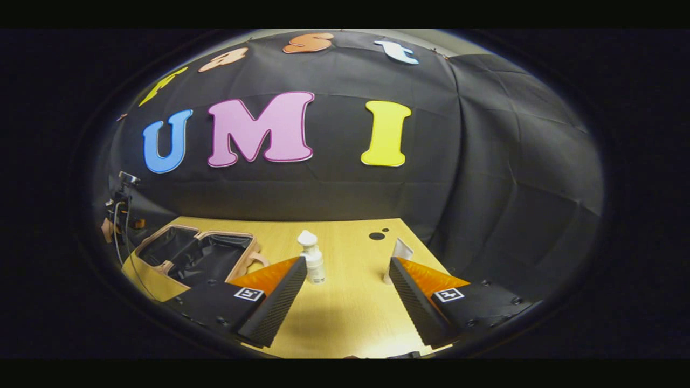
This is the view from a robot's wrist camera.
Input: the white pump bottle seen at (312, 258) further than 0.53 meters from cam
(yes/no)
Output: no
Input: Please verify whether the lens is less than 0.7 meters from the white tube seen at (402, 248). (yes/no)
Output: yes
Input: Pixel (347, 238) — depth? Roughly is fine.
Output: 0.57 meters
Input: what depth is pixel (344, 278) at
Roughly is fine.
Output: 0.39 meters
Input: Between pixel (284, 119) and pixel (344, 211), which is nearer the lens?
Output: pixel (284, 119)
